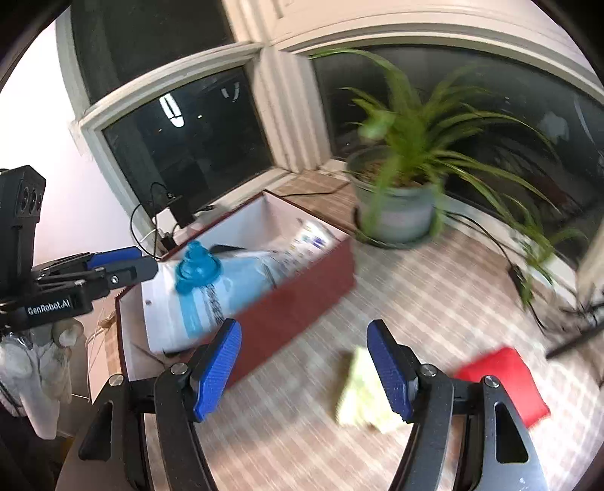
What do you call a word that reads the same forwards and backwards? It's called a palindrome.
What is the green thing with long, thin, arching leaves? It's a leafy plant growing in a gray pot.
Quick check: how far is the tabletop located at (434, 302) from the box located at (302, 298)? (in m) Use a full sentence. The box located at (302, 298) lies at a distance from the tabletop located at (434, 302) of about 0.179 meters.
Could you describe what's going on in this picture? Black gripper jaws with blue pads reach over a checked surface beside some dark windows. An open box with packaged items sits on the left, a potted plant stands in the corner, and two small pieces of colored fabric or soft material lie on the right. Another robotic arm is partly visible at the left edge.
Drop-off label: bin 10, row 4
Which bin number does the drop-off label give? The label gives bin 10.
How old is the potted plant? I can't tell from the photo.
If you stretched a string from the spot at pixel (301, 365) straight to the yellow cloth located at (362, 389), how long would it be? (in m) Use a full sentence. In the real scene, the spot at pixel (301, 365) and the yellow cloth located at (362, 389) are separated by 0.081 meters, point to point.
